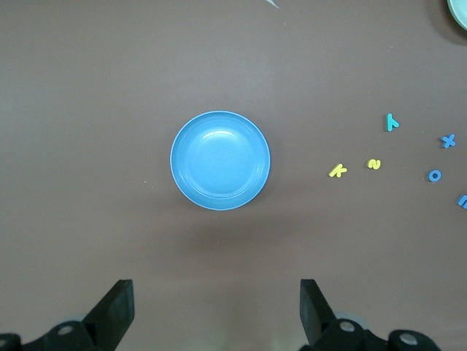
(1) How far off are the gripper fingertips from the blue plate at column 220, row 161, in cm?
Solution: 42.4 centimeters
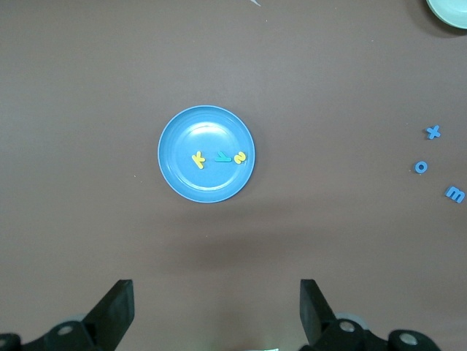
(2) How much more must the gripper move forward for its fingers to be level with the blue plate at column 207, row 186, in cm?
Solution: 43.6 centimeters
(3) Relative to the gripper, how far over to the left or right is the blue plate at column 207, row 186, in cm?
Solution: Left 5.0 centimeters
